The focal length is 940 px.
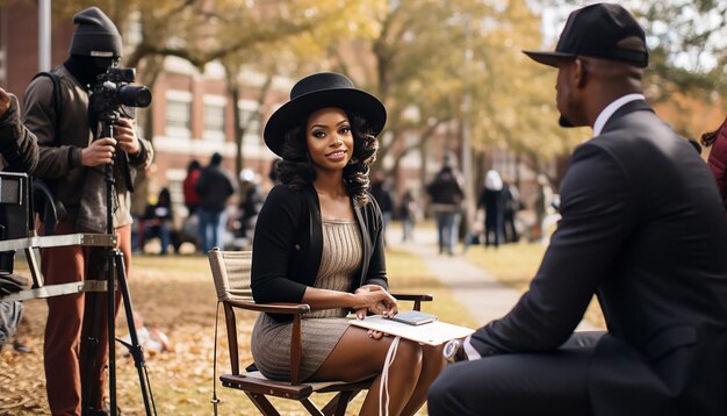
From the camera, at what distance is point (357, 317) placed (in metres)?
4.20

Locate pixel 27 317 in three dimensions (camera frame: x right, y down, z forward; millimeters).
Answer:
(-3352, 1094, 9336)

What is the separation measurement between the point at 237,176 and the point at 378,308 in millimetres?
34721

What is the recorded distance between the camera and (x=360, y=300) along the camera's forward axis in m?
4.12

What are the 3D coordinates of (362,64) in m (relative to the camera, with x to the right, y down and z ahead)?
(-0.02, -5.61, 36.59)

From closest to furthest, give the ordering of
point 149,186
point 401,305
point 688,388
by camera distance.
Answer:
1. point 688,388
2. point 401,305
3. point 149,186

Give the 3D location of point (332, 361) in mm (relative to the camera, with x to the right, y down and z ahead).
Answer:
(-130, 649, 3949)

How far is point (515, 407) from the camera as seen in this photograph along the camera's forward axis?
2.69 m

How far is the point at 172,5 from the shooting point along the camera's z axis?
17.5 metres

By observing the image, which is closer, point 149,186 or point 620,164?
point 620,164

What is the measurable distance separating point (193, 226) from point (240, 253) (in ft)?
52.5

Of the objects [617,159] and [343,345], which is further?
[343,345]

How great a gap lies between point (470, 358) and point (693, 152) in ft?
2.93

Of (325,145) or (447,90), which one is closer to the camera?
(325,145)

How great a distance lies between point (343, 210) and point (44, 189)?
1.47 m

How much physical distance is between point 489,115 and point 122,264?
27665 millimetres

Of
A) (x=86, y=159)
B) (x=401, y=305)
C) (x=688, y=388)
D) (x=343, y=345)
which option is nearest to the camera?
(x=688, y=388)

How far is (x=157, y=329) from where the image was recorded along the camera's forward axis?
8.41m

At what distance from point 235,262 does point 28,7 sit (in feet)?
106

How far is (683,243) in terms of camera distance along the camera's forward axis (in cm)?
254

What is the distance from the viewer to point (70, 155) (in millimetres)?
4715

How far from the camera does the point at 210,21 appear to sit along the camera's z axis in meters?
25.6

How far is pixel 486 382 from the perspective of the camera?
272cm
